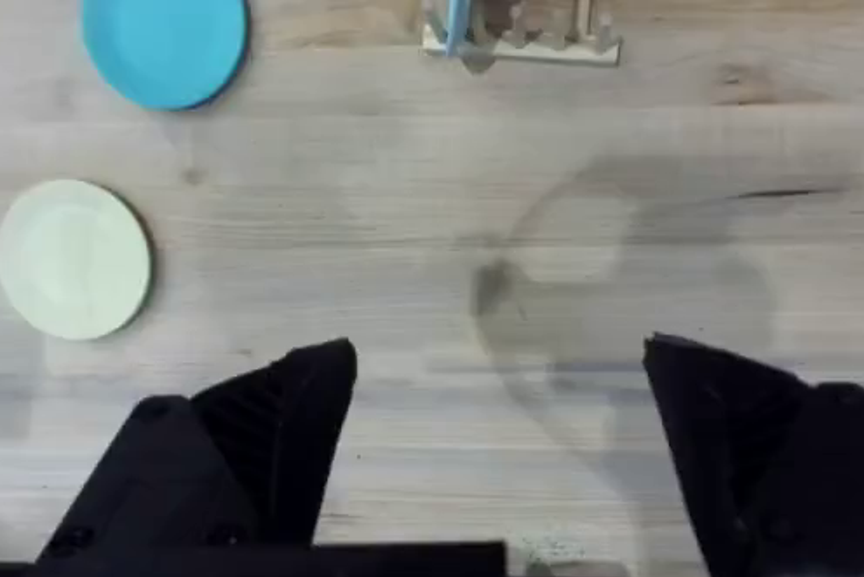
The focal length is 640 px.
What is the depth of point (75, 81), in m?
0.45
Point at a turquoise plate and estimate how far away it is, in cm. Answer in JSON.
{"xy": [168, 44], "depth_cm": 43.7}
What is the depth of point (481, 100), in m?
0.43
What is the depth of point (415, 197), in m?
0.44
